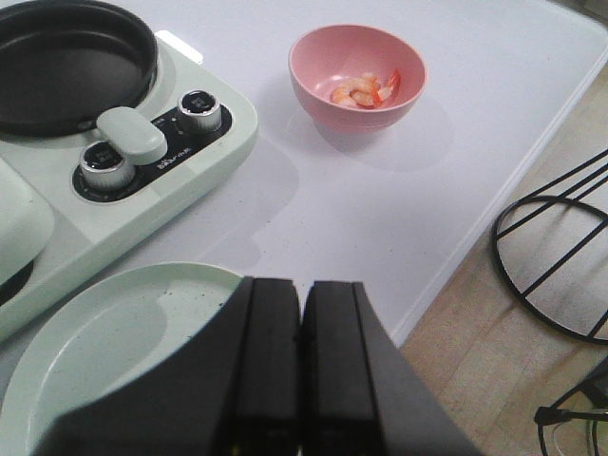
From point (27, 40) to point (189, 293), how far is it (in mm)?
285

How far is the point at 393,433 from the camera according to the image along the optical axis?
66mm

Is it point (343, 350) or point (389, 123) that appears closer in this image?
point (343, 350)

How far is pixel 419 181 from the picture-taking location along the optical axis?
44.7 centimetres

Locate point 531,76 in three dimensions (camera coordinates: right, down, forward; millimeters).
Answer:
(273, -157, 565)

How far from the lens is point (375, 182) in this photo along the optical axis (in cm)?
44.1

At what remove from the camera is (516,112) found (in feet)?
1.712

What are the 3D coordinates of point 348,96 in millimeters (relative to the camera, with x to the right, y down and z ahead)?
(45, -115, 486)

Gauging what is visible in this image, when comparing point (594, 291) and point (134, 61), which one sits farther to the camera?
point (594, 291)

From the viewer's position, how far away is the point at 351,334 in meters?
0.091

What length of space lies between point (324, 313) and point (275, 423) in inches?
1.21

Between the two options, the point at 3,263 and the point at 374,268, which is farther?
the point at 374,268

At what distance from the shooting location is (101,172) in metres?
0.317

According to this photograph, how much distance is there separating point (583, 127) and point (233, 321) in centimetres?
196.7

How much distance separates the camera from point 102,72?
0.416 m

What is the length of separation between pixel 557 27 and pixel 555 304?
0.897 m

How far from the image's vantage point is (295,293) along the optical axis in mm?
108

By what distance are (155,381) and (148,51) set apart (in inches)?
15.50

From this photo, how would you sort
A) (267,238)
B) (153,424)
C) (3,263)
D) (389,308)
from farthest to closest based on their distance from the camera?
(267,238) > (389,308) > (3,263) > (153,424)

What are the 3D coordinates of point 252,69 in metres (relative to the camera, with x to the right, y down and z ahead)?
(-0.059, -0.154, 0.525)

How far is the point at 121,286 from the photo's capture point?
1.109ft

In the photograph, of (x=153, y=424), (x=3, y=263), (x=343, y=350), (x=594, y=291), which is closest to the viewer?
(x=153, y=424)

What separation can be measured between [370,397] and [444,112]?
1.572 ft
